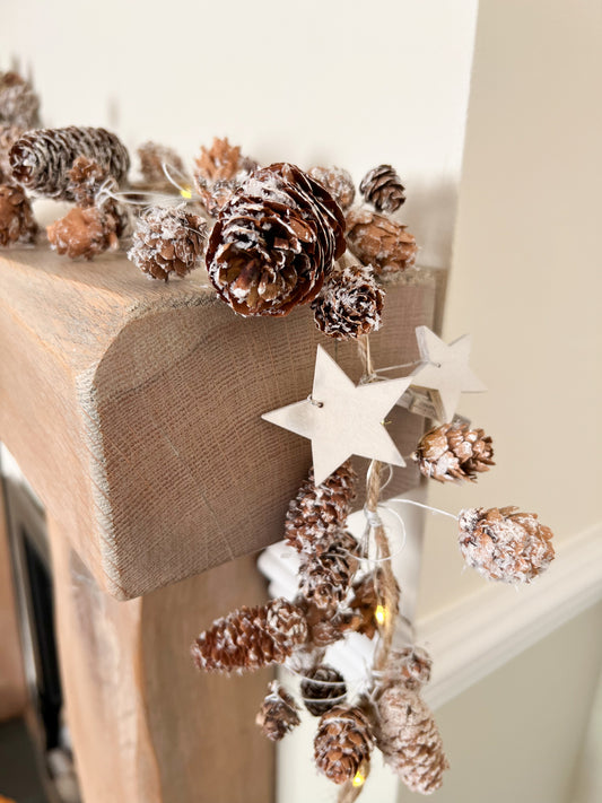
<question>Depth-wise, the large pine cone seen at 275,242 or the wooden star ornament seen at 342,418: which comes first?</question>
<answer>The large pine cone</answer>
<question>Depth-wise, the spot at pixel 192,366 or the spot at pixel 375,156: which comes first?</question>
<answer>The spot at pixel 192,366</answer>
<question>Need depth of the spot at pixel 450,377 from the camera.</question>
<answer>13.9 inches</answer>
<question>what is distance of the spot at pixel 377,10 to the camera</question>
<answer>14.3 inches</answer>
